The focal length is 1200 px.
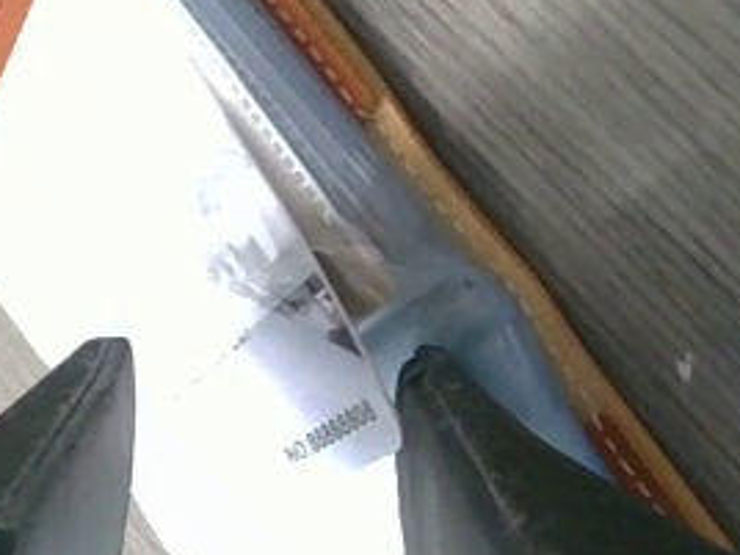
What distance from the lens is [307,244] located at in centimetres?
14.2

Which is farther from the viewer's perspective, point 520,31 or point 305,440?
point 305,440

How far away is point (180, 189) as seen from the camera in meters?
0.152

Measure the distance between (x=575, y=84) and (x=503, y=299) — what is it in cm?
2.6

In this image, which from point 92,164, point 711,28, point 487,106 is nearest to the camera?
point 711,28

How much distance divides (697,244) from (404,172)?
0.112 ft

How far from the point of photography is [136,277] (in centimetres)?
16.5

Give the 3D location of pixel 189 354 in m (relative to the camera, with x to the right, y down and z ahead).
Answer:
(-0.025, 0.010, 0.163)

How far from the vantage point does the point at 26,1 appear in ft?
0.559

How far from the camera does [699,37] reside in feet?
0.374

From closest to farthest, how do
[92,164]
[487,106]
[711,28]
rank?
1. [711,28]
2. [487,106]
3. [92,164]

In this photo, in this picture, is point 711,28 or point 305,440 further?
point 305,440

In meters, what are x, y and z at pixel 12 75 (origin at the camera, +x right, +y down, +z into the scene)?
(-0.051, -0.029, 0.167)

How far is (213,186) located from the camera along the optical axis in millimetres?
148

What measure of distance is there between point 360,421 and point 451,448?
0.135 feet

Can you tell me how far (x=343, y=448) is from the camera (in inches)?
5.97

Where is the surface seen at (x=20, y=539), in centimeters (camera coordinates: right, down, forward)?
(-2.5, 1.9, 8.5)

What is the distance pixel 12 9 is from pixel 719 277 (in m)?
0.109

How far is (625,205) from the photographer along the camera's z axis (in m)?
0.129

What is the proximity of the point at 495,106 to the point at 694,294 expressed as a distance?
2.9 cm

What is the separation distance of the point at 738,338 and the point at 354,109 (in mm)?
49

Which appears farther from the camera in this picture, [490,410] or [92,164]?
[92,164]

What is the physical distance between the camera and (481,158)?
0.139 m
